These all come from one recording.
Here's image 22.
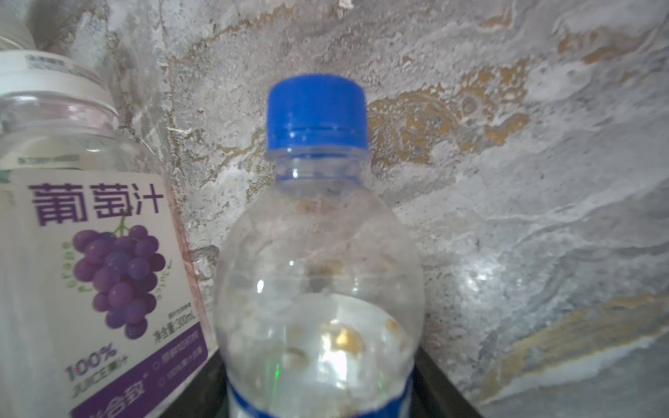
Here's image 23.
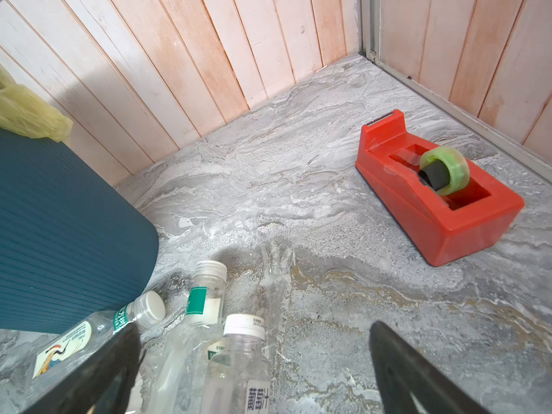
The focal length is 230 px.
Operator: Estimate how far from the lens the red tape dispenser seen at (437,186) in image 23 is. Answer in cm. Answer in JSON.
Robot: {"answer_cm": 21.9}
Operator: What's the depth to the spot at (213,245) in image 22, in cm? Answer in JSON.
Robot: {"answer_cm": 12.6}
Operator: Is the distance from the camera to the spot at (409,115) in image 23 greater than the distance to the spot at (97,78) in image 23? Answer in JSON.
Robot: {"answer": false}
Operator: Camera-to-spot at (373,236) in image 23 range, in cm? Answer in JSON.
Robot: {"answer_cm": 27.8}
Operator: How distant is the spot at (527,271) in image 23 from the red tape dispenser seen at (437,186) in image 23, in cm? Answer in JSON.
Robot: {"answer_cm": 9.9}
